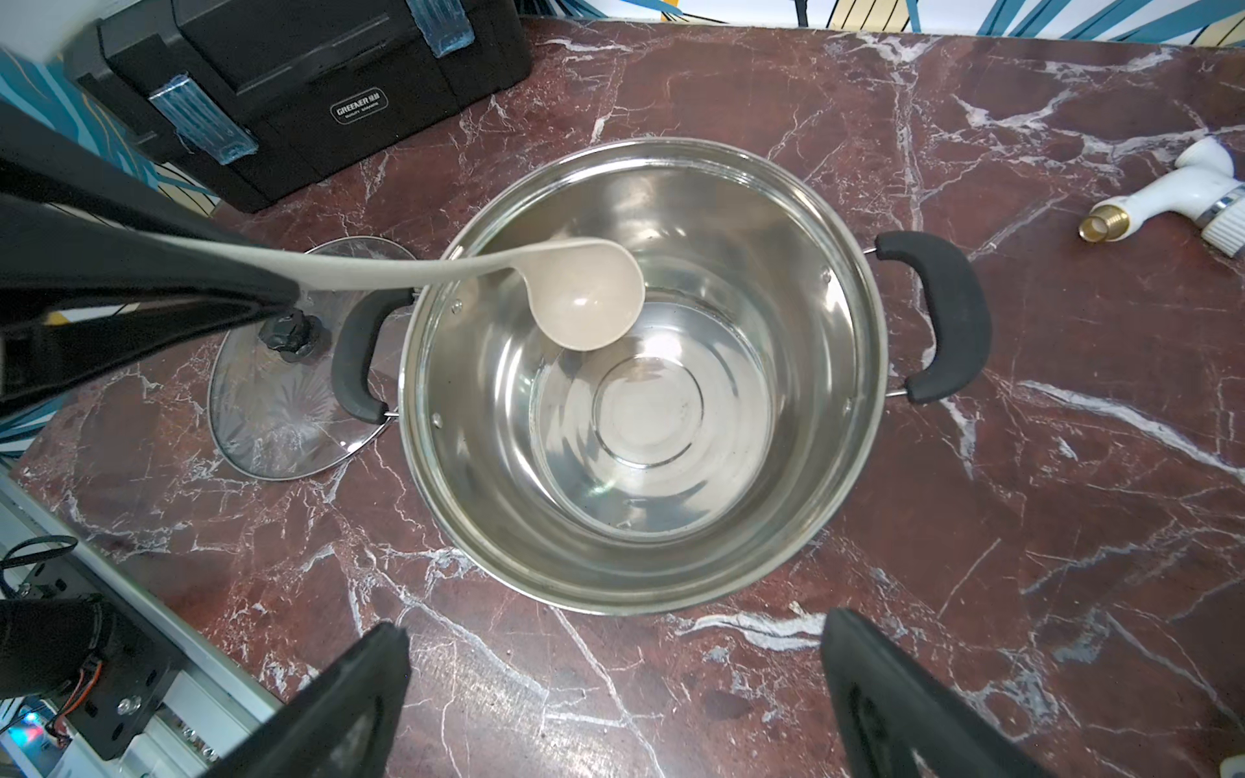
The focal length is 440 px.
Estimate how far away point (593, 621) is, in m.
0.30
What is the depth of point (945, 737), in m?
0.06
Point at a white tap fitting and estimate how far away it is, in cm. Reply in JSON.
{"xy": [1117, 217], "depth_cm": 30.0}
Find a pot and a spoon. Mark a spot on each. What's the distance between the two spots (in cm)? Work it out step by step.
Pot: pixel (629, 474), depth ≈ 32.7 cm
Spoon: pixel (581, 273), depth ≈ 30.8 cm
Gap across the image ≈ 13.9 cm
Depth gap = 32.7 - 30.8 = 1.9 cm
Distance = √(gap across the image² + depth gap²) = √(13.9² + 1.9²) = 14.0 cm
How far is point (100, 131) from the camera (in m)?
0.50
